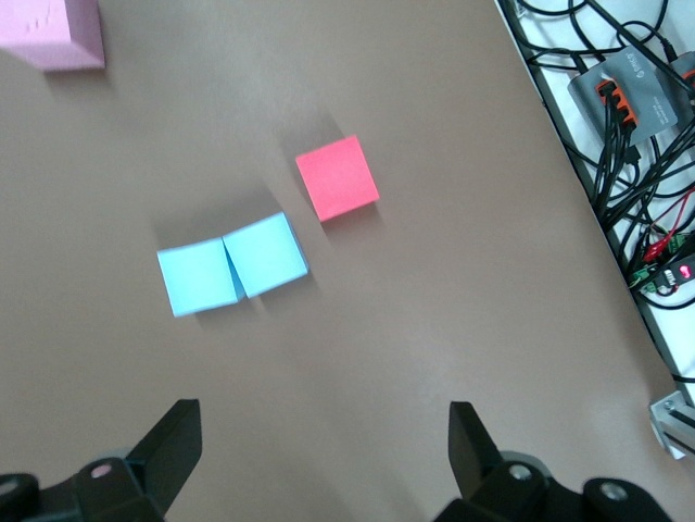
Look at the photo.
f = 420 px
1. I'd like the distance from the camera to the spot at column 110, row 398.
44.9 centimeters
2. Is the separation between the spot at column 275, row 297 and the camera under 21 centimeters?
No
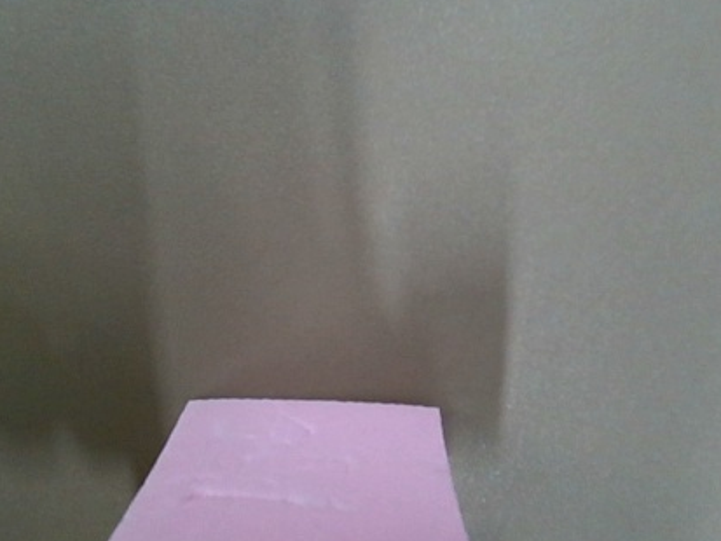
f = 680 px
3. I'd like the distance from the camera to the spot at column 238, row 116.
14.7 centimeters
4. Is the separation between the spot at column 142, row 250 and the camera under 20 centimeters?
Yes
